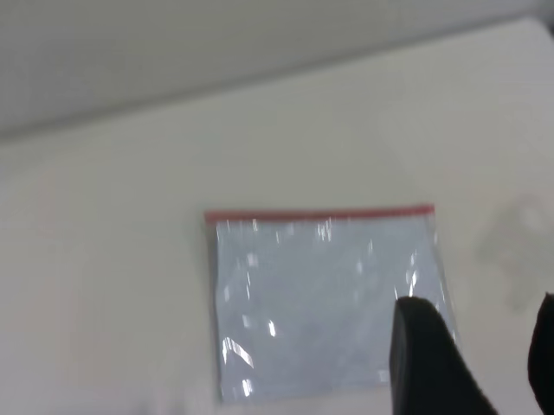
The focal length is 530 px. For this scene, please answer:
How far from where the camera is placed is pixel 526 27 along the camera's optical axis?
3.076 feet

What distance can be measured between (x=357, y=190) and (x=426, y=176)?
0.113 metres

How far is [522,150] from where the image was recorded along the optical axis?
2.722 feet

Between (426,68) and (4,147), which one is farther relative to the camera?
(426,68)

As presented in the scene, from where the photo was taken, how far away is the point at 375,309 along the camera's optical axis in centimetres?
67.7

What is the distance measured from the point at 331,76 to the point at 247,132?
0.170 m

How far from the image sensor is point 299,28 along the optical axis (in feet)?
2.306

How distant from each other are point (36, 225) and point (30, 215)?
0.55 inches

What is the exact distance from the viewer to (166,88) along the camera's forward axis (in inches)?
27.68

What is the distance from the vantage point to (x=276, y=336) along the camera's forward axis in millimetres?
635

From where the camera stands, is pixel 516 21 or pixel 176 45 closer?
pixel 176 45

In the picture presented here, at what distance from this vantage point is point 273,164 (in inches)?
28.37

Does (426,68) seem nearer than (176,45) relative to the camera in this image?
No

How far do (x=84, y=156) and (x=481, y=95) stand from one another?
1.987 ft

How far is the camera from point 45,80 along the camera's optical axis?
0.605 m

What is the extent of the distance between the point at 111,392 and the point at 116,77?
1.199 feet

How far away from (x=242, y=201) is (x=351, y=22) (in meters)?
0.292

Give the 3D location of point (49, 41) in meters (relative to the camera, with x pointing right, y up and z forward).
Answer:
(-0.242, 0.180, 0.556)

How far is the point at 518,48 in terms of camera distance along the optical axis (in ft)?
2.997

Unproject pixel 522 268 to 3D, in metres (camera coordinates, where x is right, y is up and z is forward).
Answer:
(0.336, -0.077, 0.750)

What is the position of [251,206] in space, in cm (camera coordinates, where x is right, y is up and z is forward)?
(-4.1, 1.0, 69.0)
